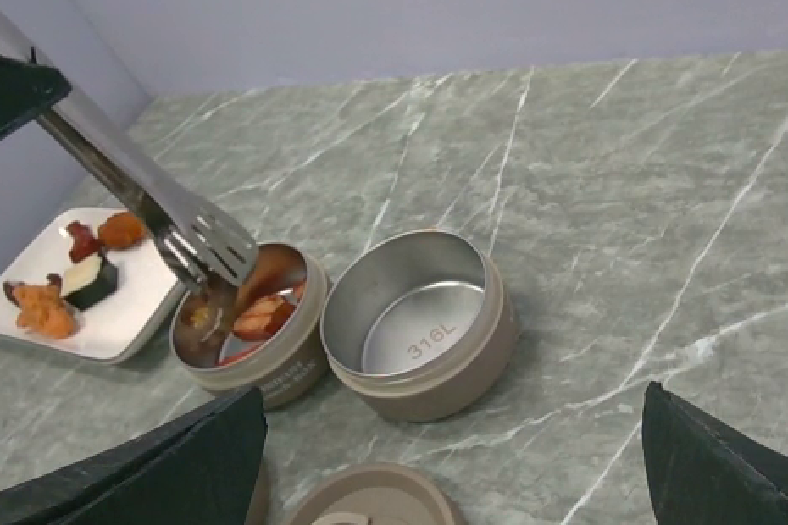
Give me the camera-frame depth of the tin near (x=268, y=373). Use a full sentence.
The camera is separated from the tin near (x=268, y=373) by 42.0 centimetres.
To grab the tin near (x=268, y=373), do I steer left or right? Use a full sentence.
Aligning the TCP with the tin near (x=268, y=373) requires a shift to the left.
